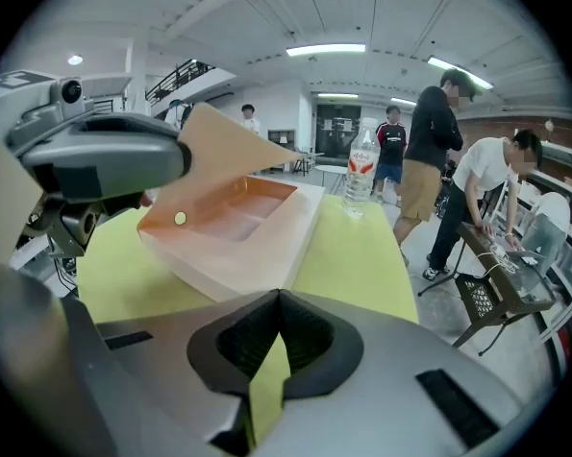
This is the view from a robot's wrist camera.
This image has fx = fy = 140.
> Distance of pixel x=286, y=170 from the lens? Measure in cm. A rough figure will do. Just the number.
397
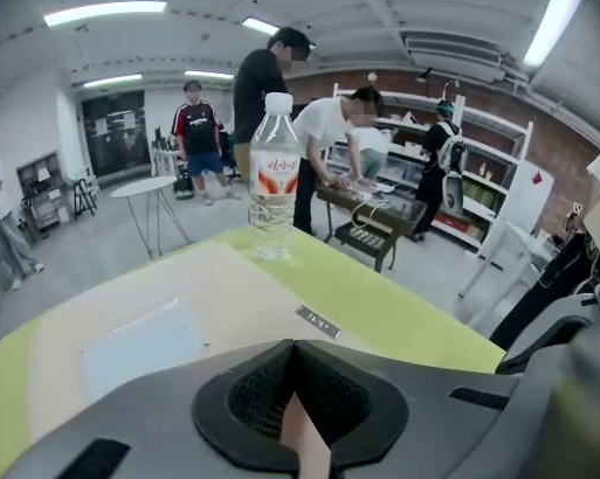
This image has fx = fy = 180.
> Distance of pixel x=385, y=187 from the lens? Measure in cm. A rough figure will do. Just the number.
137
